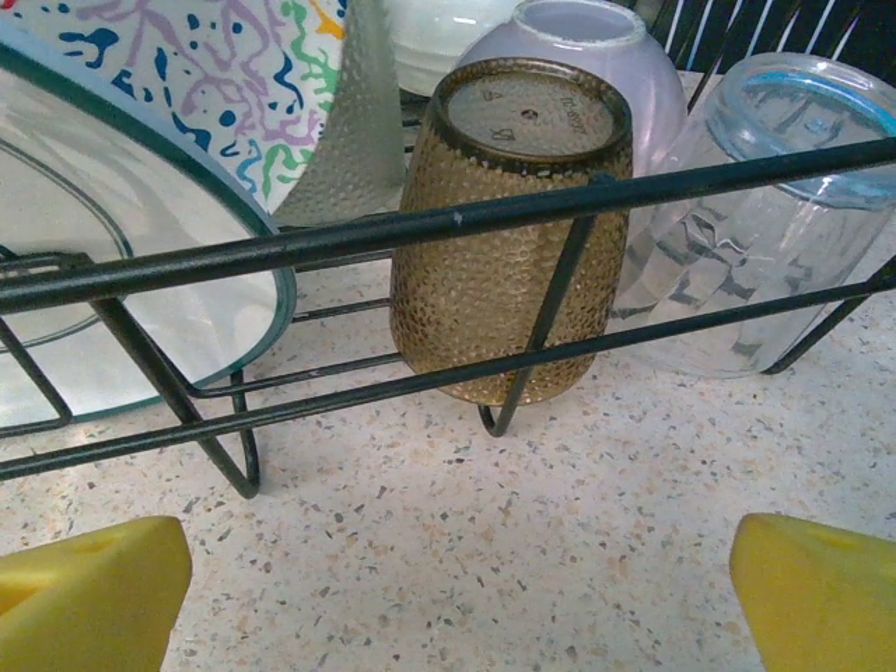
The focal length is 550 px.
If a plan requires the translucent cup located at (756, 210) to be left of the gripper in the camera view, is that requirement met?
No.
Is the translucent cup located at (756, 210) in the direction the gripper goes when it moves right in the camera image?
Yes.
